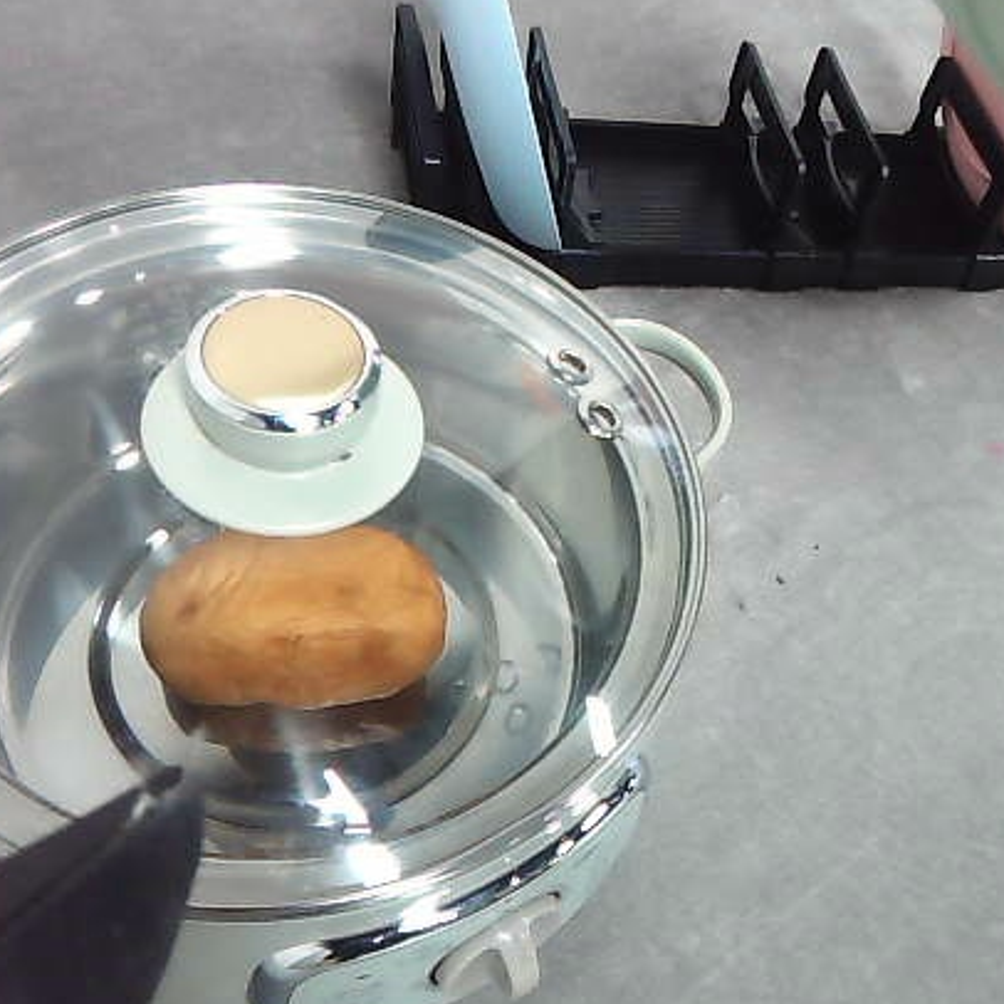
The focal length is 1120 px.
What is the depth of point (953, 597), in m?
0.53
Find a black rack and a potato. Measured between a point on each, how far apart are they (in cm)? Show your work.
Black rack: pixel (740, 201), depth ≈ 65.3 cm
Potato: pixel (330, 619), depth ≈ 34.8 cm
Offset across the image ≈ 26.7 cm
Depth offset = 65.3 - 34.8 = 30.5 cm
Distance = √(offset across the image² + depth offset²) = √(26.7² + 30.5²) = 40.5 cm
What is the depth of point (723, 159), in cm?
66.9
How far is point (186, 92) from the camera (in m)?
0.61
